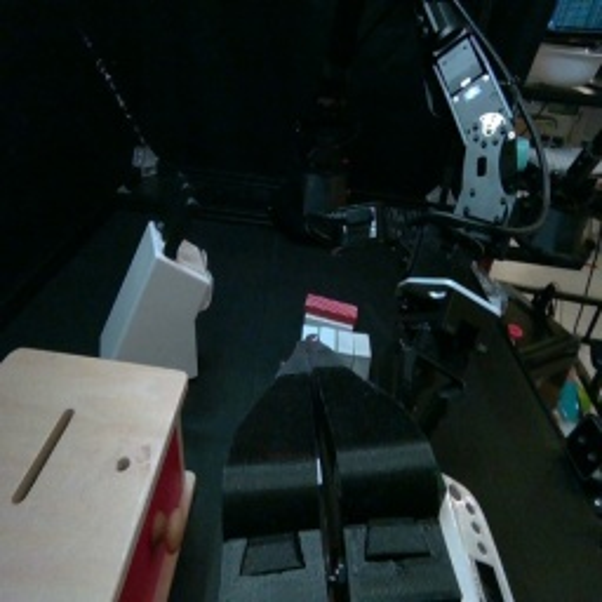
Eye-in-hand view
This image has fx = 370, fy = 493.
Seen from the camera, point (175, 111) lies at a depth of 941 mm.
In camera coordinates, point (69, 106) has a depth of 678 mm.
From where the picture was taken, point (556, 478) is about 426 mm away.
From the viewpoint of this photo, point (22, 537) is 212 mm away.
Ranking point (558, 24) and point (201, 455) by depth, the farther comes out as point (558, 24).
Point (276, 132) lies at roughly 943 mm from the camera.
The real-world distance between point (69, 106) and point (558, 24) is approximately 1270 mm.
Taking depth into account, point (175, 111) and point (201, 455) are 759 mm apart.
